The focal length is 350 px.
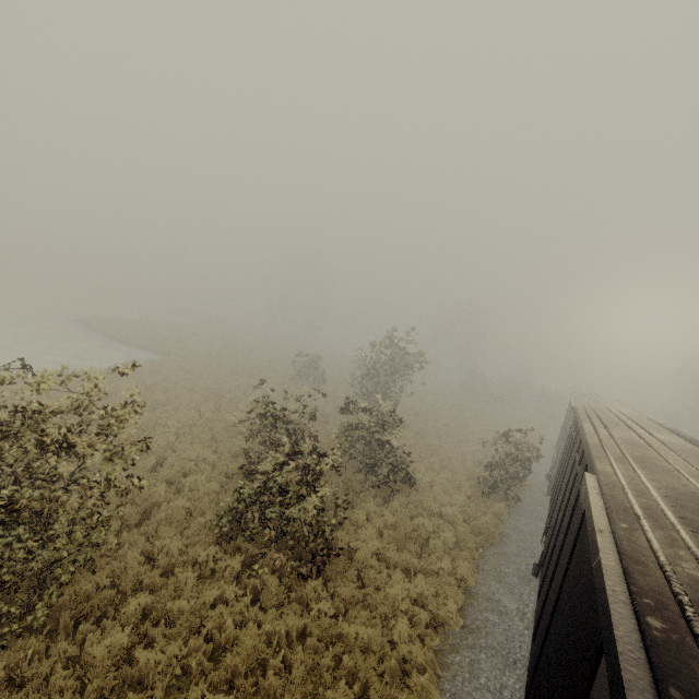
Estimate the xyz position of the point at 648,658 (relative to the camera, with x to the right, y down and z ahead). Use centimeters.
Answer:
(134, 138, 157)

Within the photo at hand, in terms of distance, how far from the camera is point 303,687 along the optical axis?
597 cm

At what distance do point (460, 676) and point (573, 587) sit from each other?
4.68 metres

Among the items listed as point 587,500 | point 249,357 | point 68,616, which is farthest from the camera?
point 249,357

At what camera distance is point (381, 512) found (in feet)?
40.8

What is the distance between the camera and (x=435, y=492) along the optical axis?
49.8ft

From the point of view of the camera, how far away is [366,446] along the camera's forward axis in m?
13.8

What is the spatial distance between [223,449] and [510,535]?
11323mm

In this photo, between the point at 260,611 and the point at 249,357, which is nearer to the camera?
the point at 260,611

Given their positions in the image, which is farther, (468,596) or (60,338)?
(60,338)

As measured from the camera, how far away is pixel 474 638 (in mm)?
7648

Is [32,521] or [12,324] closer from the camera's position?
[32,521]

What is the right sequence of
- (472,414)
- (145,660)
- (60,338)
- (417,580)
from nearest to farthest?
(145,660)
(417,580)
(60,338)
(472,414)

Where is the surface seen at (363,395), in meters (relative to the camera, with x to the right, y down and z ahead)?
(0.88, 3.00, 22.58)

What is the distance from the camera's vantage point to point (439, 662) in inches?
279

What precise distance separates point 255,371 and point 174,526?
66.1 ft

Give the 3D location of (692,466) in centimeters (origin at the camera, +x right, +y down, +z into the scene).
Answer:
(514, 176, 523)

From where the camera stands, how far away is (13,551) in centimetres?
564

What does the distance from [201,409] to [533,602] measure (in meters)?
15.5

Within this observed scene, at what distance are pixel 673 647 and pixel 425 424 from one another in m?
25.5

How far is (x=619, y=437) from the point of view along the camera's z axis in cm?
715

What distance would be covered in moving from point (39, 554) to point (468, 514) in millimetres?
12917
